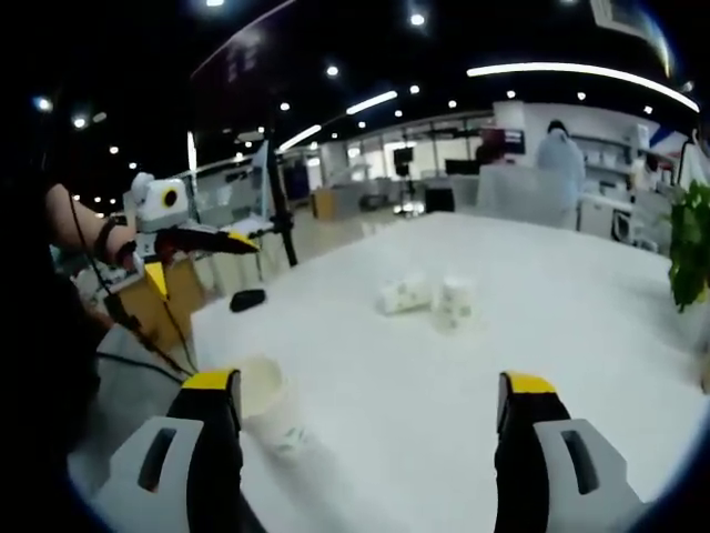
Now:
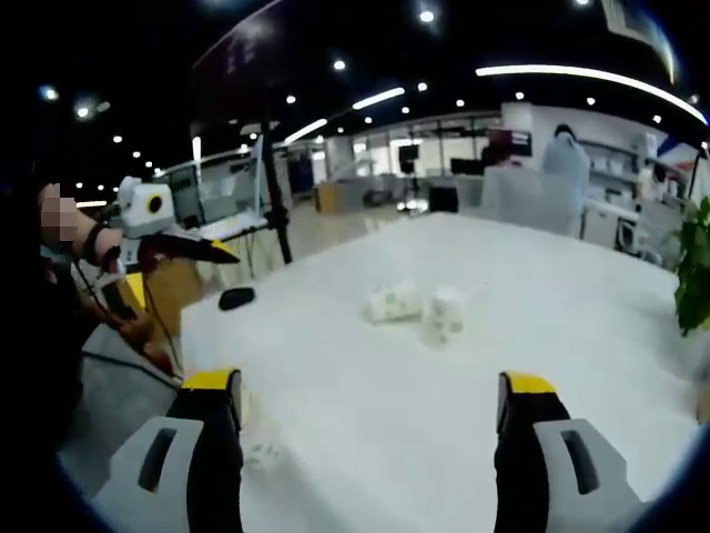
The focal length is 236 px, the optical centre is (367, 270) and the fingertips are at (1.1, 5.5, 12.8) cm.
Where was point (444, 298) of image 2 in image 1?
[453, 284]
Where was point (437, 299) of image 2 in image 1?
[447, 286]
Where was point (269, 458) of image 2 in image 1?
[299, 445]
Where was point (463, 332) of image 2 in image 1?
[471, 317]
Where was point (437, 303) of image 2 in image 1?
[447, 290]
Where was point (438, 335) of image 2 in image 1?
[448, 320]
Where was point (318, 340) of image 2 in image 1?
[334, 333]
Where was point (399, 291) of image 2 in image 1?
[409, 283]
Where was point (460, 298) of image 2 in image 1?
[469, 283]
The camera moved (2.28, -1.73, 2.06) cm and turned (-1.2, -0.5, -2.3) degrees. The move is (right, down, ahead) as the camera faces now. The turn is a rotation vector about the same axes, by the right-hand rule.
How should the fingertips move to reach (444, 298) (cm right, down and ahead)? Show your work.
Same point in image 1: (453, 284)
Lens distortion: small
Without the rotation = (453, 284) rotated by (1.2, 0.5, 2.3) degrees = (455, 283)
Parallax in y = 283 - 298 = -15 px
Pixels from centre = 283 - 270 = 13 px
Depth = (focal length · move down - pixels from centre · move ahead) / parallax = (236 · (-1.73) - 13 · 2.06) / (-15) = (-408.28 - 26.78) / (-15) = -435.06 / (-15) = 29.0 cm
Right of the camera ≈ 9.8 cm
Down from the camera ≈ 3.7 cm
From the fingertips = (right, down, depth) - fingertips = (9.8, 3.7, 29.0) - (1.1, 5.5, 12.8) = (8.7, -1.8, 16.2) cm
Between the fingers? no
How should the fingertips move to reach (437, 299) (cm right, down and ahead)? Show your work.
Same point in image 1: (447, 286)
Lens distortion: small
Without the rotation = (447, 286) rotated by (1.2, 0.5, 2.3) degrees = (449, 284)
Parallax in y = 284 - 299 = -15 px
Pixels from centre = 284 - 270 = 14 px
Depth = (focal length · move down - pixels from centre · move ahead) / parallax = (236 · (-1.73) - 14 · 2.06) / (-15) = (-408.28 - 28.84) / (-15) = -437.12 / (-15) = 29.1 cm
Right of the camera ≈ 9.0 cm
Down from the camera ≈ 3.7 cm
From the fingertips = (right, down, depth) - fingertips = (9.0, 3.7, 29.1) - (1.1, 5.5, 12.8) = (7.9, -1.8, 16.3) cm
Between the fingers? no
